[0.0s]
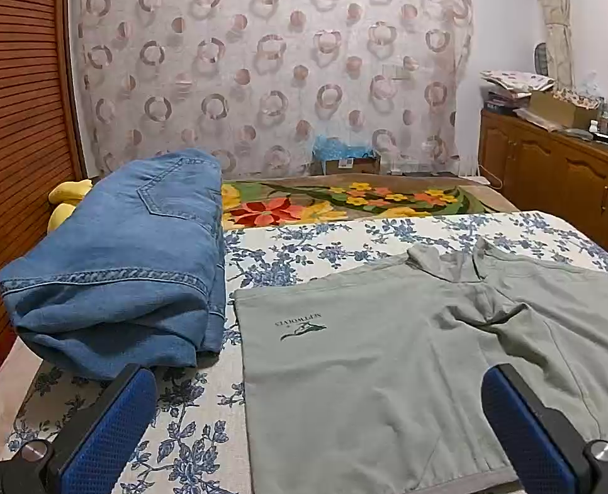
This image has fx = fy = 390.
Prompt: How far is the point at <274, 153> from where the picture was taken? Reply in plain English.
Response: The range from the camera to the point at <274, 153> is 2.05 m.

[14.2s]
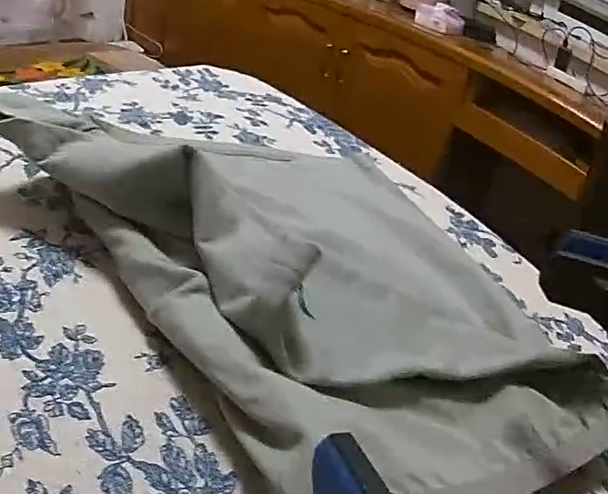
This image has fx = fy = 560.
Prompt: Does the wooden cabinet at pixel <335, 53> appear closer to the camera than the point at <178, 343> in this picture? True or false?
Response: false

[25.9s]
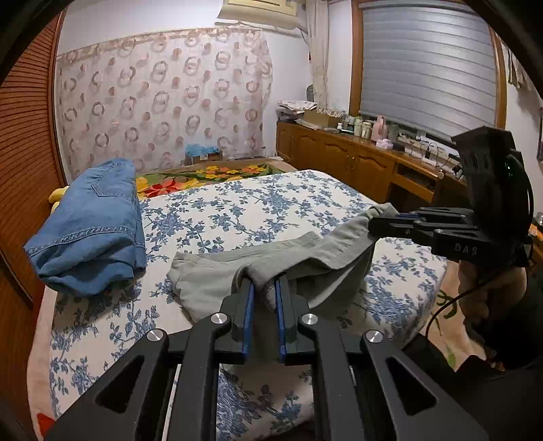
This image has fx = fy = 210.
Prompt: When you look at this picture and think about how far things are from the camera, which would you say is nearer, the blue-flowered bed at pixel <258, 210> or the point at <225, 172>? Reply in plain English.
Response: For the blue-flowered bed at pixel <258, 210> versus the point at <225, 172>, closer to the camera is the blue-flowered bed at pixel <258, 210>.

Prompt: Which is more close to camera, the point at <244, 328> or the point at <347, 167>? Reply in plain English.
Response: Of the point at <244, 328> and the point at <347, 167>, the shallower in depth is the point at <244, 328>.

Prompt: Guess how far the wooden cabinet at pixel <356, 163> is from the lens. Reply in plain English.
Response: In camera coordinates, the wooden cabinet at pixel <356, 163> has a depth of 1.43 m.

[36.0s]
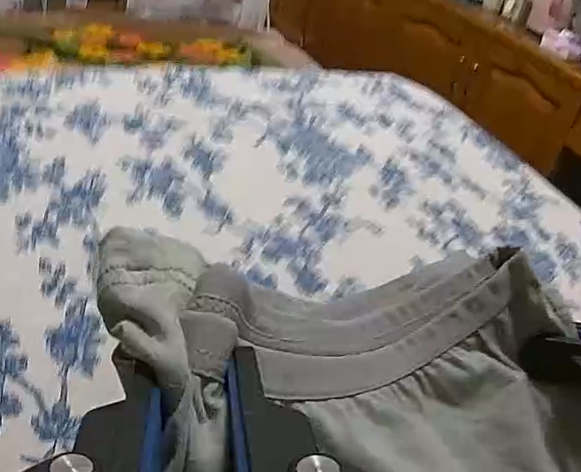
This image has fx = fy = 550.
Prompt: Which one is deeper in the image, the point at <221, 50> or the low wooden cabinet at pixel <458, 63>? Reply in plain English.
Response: In terms of distance to the camera, between the low wooden cabinet at pixel <458, 63> and the point at <221, 50> the larger belongs to the low wooden cabinet at pixel <458, 63>.

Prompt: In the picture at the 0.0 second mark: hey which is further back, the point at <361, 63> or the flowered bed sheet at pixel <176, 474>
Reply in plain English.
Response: In terms of distance to the camera, between the point at <361, 63> and the flowered bed sheet at pixel <176, 474> the larger belongs to the point at <361, 63>.

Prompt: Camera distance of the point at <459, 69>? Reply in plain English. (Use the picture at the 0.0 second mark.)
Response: The point at <459, 69> lies at roughly 1.91 m from the camera.

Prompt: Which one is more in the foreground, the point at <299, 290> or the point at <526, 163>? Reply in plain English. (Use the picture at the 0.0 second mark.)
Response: In the comparison between the point at <299, 290> and the point at <526, 163>, the closer to the camera is the point at <299, 290>.

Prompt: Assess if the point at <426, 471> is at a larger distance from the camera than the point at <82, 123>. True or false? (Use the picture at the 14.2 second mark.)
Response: false

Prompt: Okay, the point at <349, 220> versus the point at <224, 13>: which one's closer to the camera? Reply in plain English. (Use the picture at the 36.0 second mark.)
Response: Measured from the camera, the closer of the point at <349, 220> and the point at <224, 13> is the point at <349, 220>.

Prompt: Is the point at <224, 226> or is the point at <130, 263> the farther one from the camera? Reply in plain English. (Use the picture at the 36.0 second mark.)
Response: Of the two, the point at <224, 226> and the point at <130, 263>, the farther is the point at <224, 226>.

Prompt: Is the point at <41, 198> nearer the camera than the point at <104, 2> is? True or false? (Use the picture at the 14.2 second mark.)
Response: true

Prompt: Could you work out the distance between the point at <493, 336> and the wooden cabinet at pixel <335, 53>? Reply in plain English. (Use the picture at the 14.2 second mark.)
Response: The real-world distance between the point at <493, 336> and the wooden cabinet at pixel <335, 53> is approximately 1.36 m.

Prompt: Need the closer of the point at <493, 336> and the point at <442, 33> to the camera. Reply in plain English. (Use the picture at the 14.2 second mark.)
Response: Of the point at <493, 336> and the point at <442, 33>, the lower depth value goes to the point at <493, 336>.

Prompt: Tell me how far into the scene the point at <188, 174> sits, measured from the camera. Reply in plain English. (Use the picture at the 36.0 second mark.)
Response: The camera is separated from the point at <188, 174> by 0.32 m.

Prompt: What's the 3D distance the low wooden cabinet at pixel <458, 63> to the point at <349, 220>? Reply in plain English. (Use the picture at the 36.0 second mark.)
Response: The low wooden cabinet at pixel <458, 63> and the point at <349, 220> are 1.39 m apart.

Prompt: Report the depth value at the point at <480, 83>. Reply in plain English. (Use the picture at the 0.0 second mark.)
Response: The point at <480, 83> appears at a camera distance of 1.95 m.

